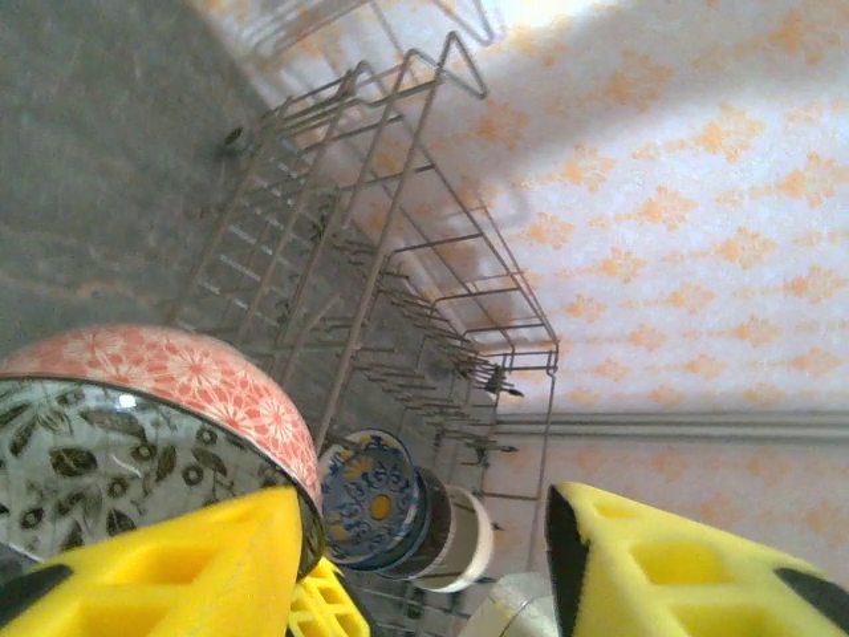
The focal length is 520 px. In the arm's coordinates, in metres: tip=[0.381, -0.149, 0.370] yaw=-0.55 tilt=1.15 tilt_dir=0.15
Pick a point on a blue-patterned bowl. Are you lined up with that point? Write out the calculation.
Blue-patterned bowl: at (366, 474)
Going straight down, the gripper lands at: (29, 469)
Offset right in the picture ≈ 0.337 m
Offset up in the picture ≈ -0.040 m
Picture right, in the arm's axes = (cos(yaw), sin(yaw)) = (cos(-0.55), sin(-0.55)) = (0.853, -0.523)
Picture up, in the arm's axes = (-sin(yaw), cos(yaw)) = (0.523, 0.853)
Move = offset right × picture right + offset up × picture up = 0.337 × (0.853, -0.523) + (-0.040) × (0.523, 0.853) = (0.267, -0.210) m
Target = tip + move = (0.381, -0.149) + (0.267, -0.210) = (0.648, -0.359) m
Length of the move = √(0.267² + (-0.210)²) = 0.340 m
Lined up (within 0.02 m)? 0.340 ≥ 0.02, so no
